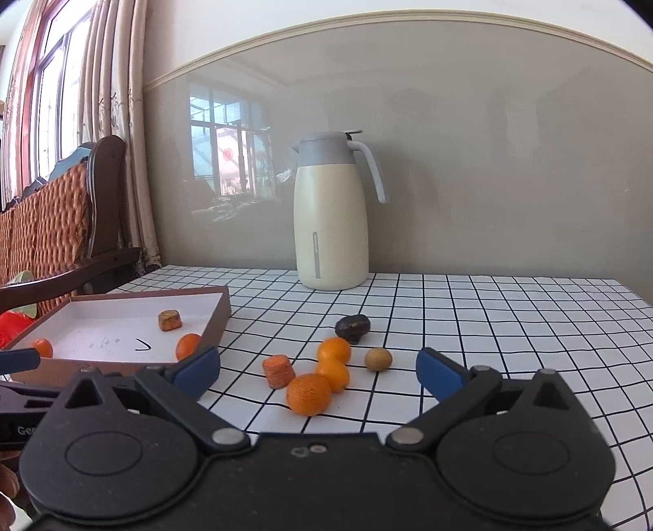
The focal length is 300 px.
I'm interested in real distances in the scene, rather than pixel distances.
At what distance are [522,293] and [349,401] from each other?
0.37 meters

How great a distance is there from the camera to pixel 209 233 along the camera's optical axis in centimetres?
72.9

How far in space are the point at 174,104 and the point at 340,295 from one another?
671 mm

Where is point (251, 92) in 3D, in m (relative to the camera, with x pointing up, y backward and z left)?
(0.420, -0.588, 0.155)

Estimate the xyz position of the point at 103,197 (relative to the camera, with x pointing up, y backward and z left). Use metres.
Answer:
(0.213, -0.638, 0.574)

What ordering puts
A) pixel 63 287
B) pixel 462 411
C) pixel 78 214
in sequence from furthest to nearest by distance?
1. pixel 78 214
2. pixel 63 287
3. pixel 462 411

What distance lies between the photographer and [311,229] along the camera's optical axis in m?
0.49

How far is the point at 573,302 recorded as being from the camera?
1.216ft

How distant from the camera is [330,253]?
1.619ft

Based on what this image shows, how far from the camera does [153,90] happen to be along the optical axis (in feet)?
2.16

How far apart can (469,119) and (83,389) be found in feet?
2.08

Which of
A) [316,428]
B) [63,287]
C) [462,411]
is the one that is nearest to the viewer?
[462,411]

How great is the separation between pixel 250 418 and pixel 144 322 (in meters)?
0.28

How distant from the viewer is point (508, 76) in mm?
412

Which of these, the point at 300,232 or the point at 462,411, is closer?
the point at 462,411

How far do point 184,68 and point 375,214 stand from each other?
0.64 meters

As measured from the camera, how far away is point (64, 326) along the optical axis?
0.38 metres

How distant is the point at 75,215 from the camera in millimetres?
622

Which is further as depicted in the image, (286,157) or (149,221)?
(149,221)

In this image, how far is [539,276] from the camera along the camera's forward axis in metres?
0.51

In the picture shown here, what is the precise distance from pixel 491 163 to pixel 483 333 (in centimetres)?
34.5

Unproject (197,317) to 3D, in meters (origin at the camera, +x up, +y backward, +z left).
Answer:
(-0.061, -0.436, 0.187)

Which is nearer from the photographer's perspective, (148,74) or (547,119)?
(547,119)
